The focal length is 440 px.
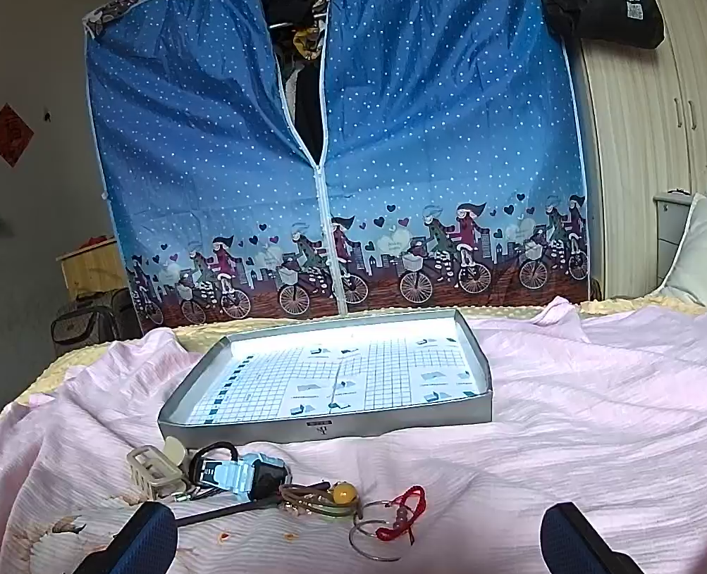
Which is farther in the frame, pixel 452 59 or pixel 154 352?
pixel 452 59

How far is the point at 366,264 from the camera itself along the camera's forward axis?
1.250 m

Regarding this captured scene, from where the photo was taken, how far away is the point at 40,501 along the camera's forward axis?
0.870ft

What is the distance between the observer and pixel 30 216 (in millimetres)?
2092

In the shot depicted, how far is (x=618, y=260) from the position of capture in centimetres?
121.2

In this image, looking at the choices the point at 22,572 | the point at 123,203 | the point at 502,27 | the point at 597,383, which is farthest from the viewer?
the point at 123,203

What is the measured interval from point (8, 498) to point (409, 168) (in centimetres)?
113.9

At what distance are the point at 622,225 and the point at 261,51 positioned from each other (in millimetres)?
1223

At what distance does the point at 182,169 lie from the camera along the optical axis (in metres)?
1.273

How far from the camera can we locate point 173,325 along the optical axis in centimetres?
140.8

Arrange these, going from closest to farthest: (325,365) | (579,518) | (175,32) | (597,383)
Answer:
1. (579,518)
2. (597,383)
3. (325,365)
4. (175,32)

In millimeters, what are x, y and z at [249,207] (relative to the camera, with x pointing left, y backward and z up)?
(308, -1264, 246)

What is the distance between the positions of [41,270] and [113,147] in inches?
55.13

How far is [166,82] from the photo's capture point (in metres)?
1.224

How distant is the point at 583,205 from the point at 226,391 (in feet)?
3.793

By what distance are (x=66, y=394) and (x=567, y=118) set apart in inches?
53.36

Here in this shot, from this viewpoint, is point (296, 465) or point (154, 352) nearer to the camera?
point (296, 465)

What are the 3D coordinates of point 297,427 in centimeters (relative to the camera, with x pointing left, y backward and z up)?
(5.3, -38.8, -13.0)

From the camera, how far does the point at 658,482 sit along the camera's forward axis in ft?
0.786

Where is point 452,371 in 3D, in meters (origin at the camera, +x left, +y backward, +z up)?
(-0.115, -0.489, -0.096)

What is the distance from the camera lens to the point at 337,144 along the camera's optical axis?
1.213 meters

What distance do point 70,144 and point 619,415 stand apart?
3233mm

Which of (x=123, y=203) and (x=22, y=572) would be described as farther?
(x=123, y=203)
